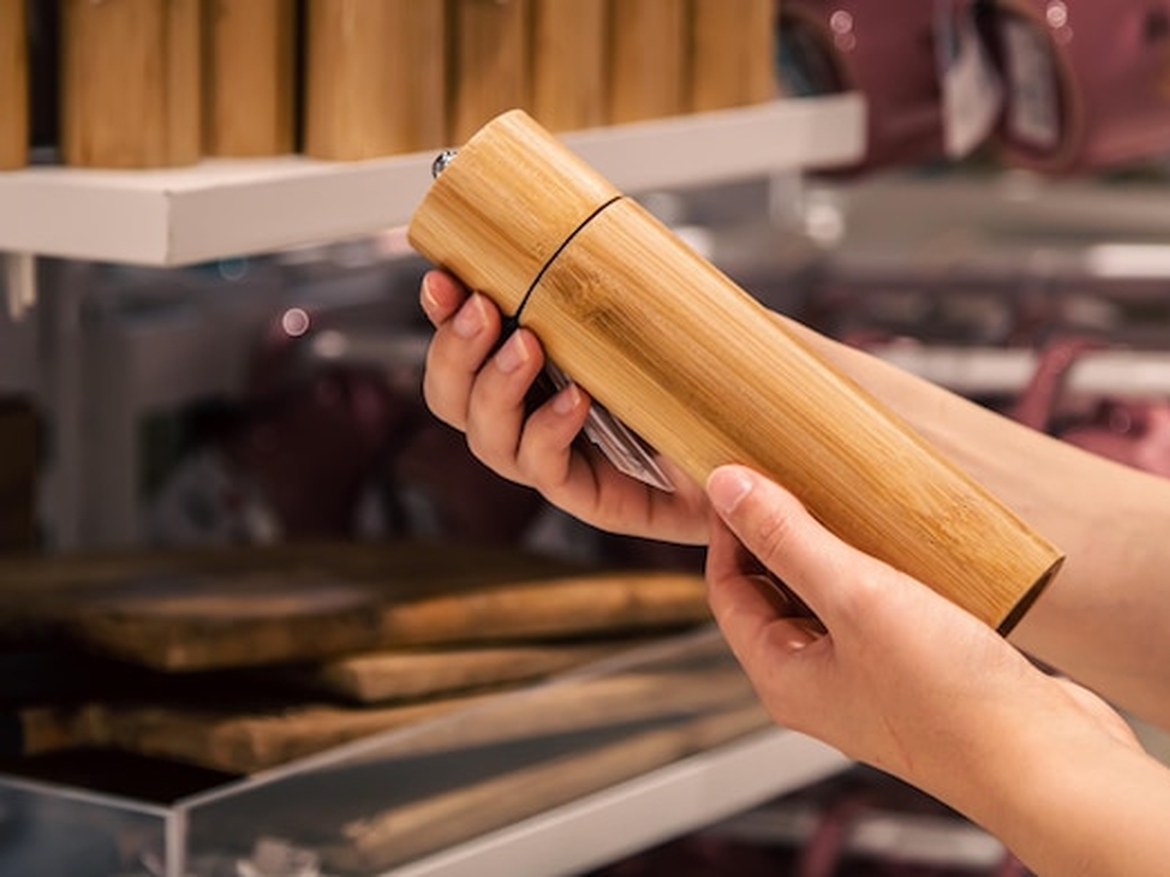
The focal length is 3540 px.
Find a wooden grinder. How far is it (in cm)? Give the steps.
Pixel: (712, 365)
Edges: (444, 168), (1034, 598)
Size in the image = √((1034 - 444)² + (598 - 168)²) = 730 px
True size ≈ 21.0 cm
Depth = focal length · true size / size in the image = 3540 · 21.0 / 730 = 101.8 cm
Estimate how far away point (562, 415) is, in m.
1.061
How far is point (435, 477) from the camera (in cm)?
149.7
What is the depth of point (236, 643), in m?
1.195
